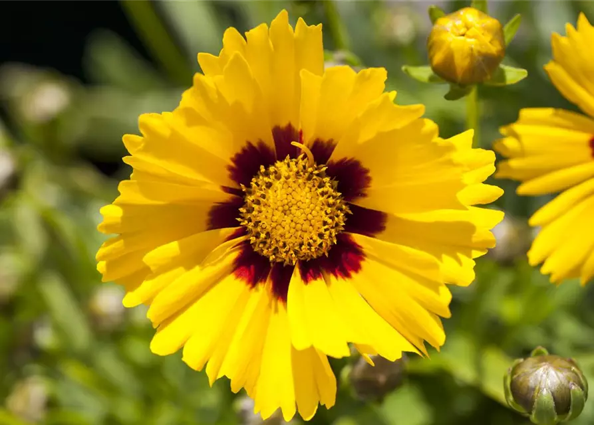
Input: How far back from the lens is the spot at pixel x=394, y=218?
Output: 0.129 m.
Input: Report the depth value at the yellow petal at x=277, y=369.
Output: 0.124 m.
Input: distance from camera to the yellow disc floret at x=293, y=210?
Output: 0.136 m.
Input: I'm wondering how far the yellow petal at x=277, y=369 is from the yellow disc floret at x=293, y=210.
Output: 0.022 m.
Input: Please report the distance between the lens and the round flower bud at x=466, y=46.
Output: 0.126 m.
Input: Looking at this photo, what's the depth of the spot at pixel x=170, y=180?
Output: 0.126 m.
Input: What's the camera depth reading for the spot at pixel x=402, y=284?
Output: 0.123 m.
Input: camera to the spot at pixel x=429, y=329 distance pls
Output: 0.121 m.
